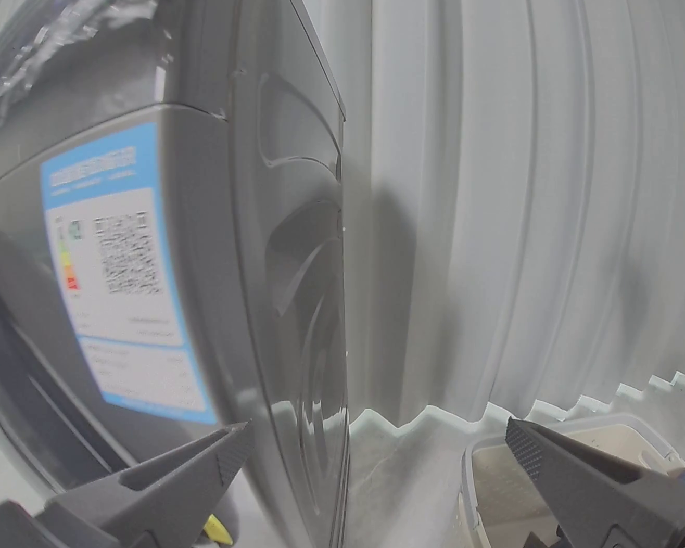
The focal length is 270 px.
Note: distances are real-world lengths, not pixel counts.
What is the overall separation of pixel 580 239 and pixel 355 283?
58.3 cm

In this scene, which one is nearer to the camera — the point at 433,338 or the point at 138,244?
the point at 138,244

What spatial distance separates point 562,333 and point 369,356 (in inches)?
24.25

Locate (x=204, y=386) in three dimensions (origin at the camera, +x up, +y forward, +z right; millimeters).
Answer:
(-41, 91, -52)

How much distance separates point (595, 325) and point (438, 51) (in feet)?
2.798

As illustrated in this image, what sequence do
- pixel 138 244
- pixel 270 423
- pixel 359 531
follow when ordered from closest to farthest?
pixel 138 244 < pixel 270 423 < pixel 359 531

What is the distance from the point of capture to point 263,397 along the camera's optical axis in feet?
0.409

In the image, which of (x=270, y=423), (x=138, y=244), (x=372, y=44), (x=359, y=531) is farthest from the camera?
(x=372, y=44)

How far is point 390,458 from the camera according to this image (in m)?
0.657

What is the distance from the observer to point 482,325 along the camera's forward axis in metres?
0.642

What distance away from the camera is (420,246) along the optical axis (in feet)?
1.883

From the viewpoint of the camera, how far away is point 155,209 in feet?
0.236

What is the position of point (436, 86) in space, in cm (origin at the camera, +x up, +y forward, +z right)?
(40.0, 48.6, 18.8)

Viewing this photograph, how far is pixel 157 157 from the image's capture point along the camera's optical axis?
0.068 metres

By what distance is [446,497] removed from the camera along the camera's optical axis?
1.691ft

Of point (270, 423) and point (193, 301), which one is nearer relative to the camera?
point (193, 301)

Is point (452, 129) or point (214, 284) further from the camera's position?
point (452, 129)

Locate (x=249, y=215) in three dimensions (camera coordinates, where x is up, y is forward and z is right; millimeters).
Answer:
(26, 116, -41)

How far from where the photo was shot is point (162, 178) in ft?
0.228

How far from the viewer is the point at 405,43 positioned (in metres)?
0.480

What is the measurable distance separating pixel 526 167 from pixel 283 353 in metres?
0.618

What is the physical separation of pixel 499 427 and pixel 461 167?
80.0 centimetres

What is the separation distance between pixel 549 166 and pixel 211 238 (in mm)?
761
